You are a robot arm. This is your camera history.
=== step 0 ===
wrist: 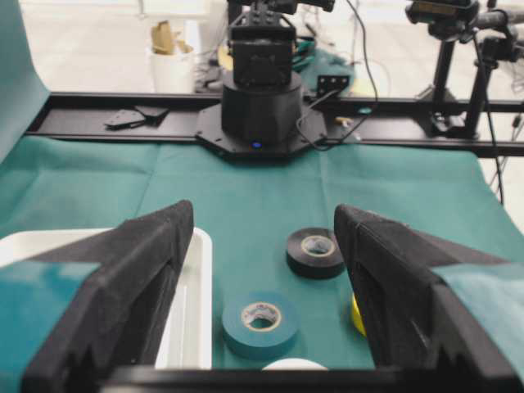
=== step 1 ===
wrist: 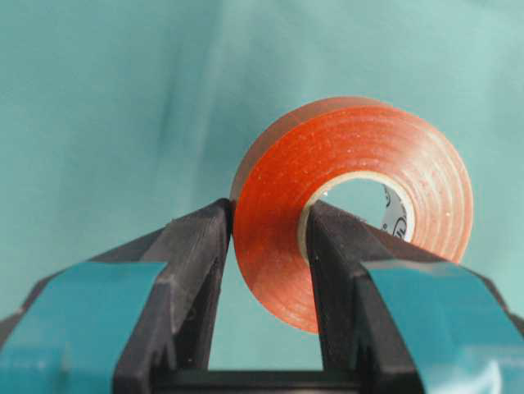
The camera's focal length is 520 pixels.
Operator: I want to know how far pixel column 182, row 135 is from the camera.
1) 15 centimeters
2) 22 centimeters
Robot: 2) 22 centimeters
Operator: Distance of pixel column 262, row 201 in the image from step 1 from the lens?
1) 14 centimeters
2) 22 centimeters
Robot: 1) 14 centimeters
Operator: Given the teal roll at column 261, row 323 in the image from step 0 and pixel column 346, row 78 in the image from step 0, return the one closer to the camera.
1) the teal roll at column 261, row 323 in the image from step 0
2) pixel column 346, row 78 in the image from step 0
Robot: 1) the teal roll at column 261, row 323 in the image from step 0
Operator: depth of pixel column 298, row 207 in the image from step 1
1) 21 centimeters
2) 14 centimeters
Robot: 2) 14 centimeters
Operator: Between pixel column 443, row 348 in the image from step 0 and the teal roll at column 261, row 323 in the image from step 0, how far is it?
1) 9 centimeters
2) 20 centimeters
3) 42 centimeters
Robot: 3) 42 centimeters
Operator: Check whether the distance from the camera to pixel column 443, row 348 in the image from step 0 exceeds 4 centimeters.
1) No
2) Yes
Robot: 2) Yes
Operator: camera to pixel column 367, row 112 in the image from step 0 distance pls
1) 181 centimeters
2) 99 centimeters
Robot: 2) 99 centimeters
